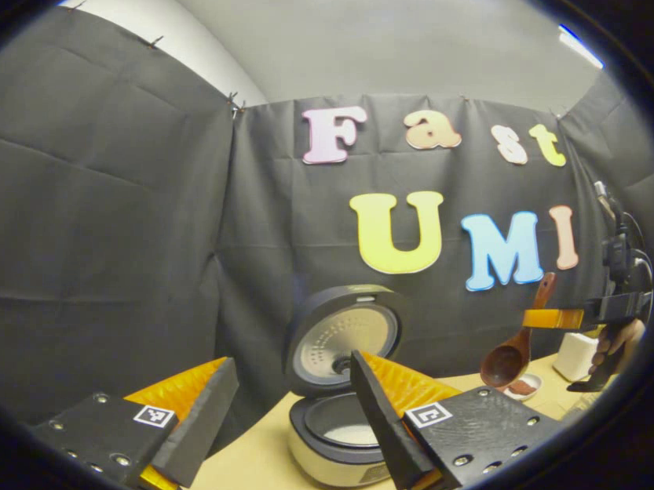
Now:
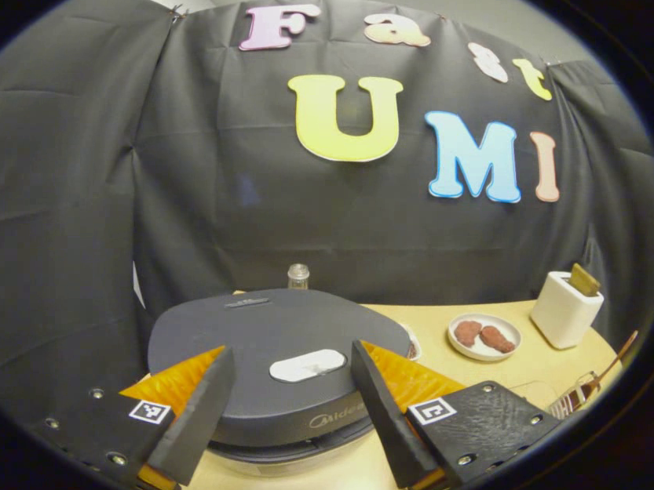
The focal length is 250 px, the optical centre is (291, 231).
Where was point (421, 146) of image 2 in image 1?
[459, 249]
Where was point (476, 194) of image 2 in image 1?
[505, 282]
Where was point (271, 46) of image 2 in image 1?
[330, 160]
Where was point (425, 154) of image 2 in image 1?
[463, 256]
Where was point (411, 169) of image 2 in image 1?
[452, 270]
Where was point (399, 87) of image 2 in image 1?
[440, 199]
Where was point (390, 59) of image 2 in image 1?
[430, 167]
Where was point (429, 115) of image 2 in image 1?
[464, 221]
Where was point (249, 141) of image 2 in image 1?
[321, 256]
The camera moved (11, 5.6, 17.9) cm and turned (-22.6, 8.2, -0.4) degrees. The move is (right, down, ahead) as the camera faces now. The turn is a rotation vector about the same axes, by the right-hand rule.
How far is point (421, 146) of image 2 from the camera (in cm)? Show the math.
Same point in image 1: (459, 249)
Lens distortion: too large to triangulate
Depth ≈ 65.3 cm
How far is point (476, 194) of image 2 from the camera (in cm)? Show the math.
Same point in image 1: (505, 282)
Lens distortion: too large to triangulate
Depth ≈ 64.1 cm
